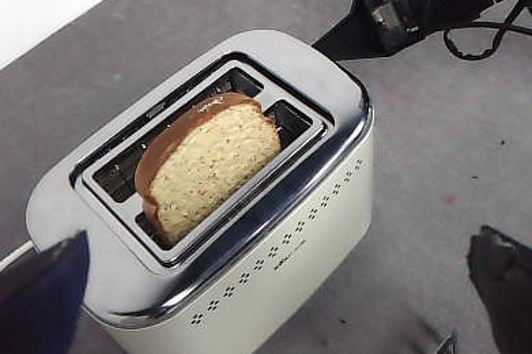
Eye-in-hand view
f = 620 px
need to line the fingers up with the bread, which way, left or right?
(1) left
(2) right
Answer:
1
Current distance from fingertips to the cream boxy toaster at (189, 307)?
(1) 0.568 m
(2) 1.164 m
(3) 2.384 m
(4) 0.277 m
Answer:
4
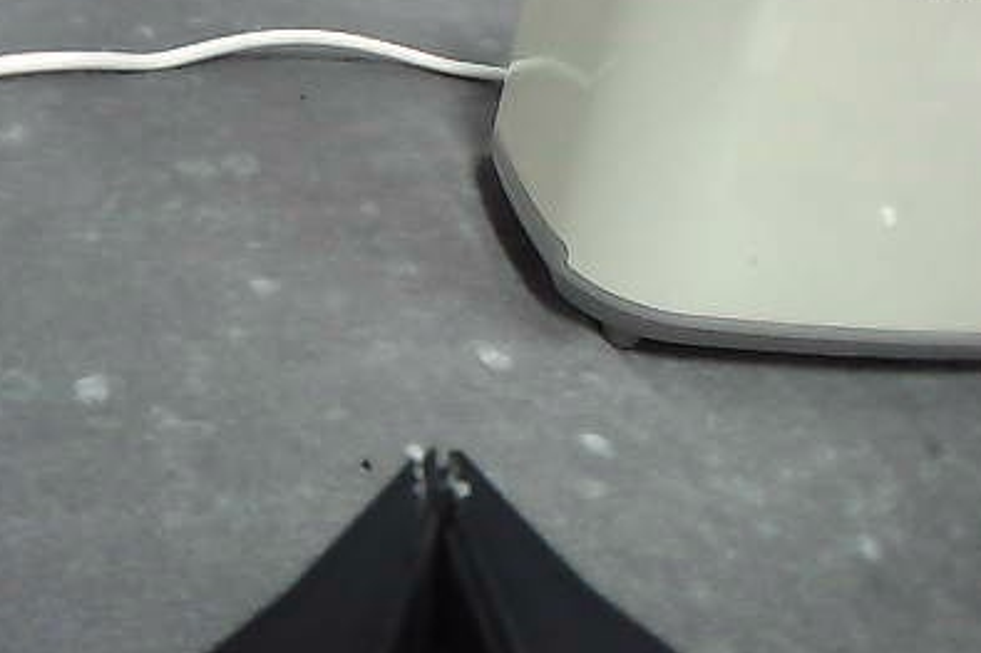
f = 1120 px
need to line the fingers up with the cream boxy toaster, which way, left or right?
(1) right
(2) left
Answer:
1
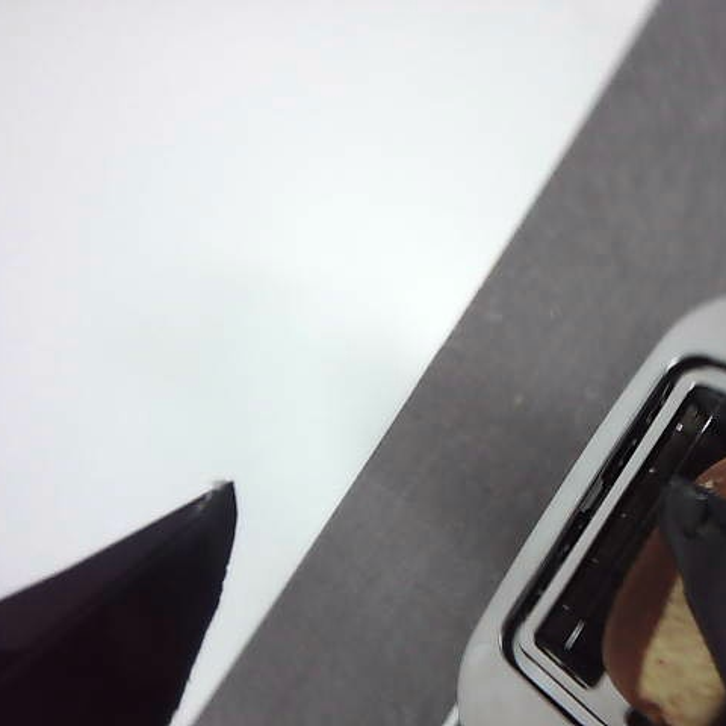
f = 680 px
need to line the fingers up with the bread, which way, left or right?
(1) right
(2) left
Answer:
1
